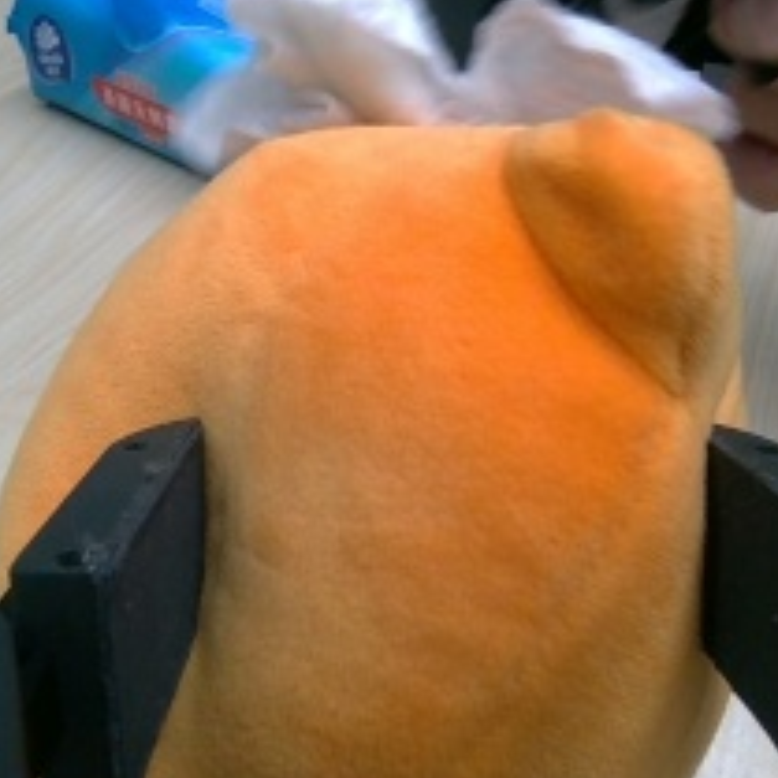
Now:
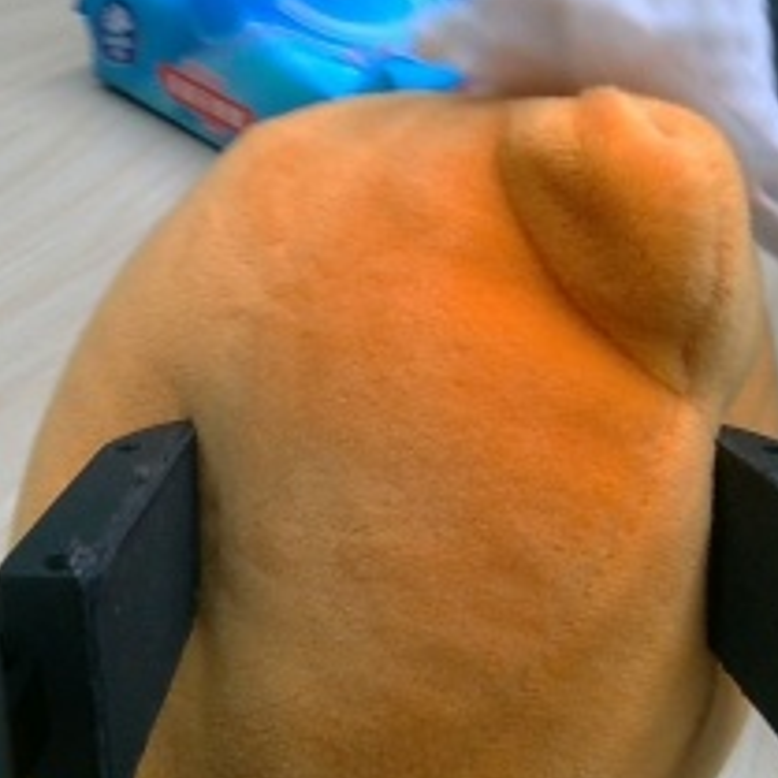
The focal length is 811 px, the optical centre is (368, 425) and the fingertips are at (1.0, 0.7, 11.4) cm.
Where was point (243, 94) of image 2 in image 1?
[172, 99]
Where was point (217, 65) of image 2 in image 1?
[146, 72]
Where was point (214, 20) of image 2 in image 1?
[137, 27]
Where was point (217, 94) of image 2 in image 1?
[150, 102]
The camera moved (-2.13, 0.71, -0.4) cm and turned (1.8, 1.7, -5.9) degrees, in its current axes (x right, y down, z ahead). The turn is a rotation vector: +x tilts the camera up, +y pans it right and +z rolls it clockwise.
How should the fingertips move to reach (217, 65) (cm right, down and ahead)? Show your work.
Same point in image 1: (146, 72)
Lens distortion: small
Without the rotation = (146, 72) rotated by (-1.8, -1.7, 5.9) degrees = (159, 77)
Disparity in x = 159 - 217 = -58 px
Pixels from centre = 159 - 368 = -209 px
Depth = (focal length × move right - pixels from centre × move ahead) / disparity = (811 × (-2.13) - (-209) × (-0.4)) / (-58) = (-1727.43 - 83.6) / (-58) = -1811.03 / (-58) = 31.2 cm
Right of the camera ≈ -5.8 cm
Down from the camera ≈ -14.0 cm
From the fingertips = (right, down, depth) - fingertips = (-5.8, -14.0, 31.2) - (1.0, 0.7, 11.4) = (-6.8, -14.7, 19.8) cm
Between the fingers? no
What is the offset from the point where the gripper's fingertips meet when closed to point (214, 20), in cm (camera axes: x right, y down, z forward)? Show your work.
Same point in image 1: (137, 27)
Lens distortion: small
Without the rotation = (137, 27) rotated by (-1.8, -1.7, 5.9) degrees = (155, 32)
Disparity in x = 155 - 214 = -59 px
Pixels from centre = 155 - 368 = -213 px
Depth = (focal length × move right - pixels from centre × move ahead) / disparity = (811 × (-2.13) - (-213) × (-0.4)) / (-59) = (-1727.43 - 85.2) / (-59) = -1812.63 / (-59) = 30.7 cm
Right of the camera = (x - centre x) × depth / focal length = (214 - 368) × 30.7 / 811 = -5.8 cm
Down from the camera = (y - centre y) × depth / focal length = (20 - 425) × 30.7 / 811 = -15.3 cm
From the fingertips = (right, down, depth) - fingertips = (-5.8, -15.3, 30.7) - (1.0, 0.7, 11.4) = (-6.8, -16.0, 19.3) cm
Between the fingers? no
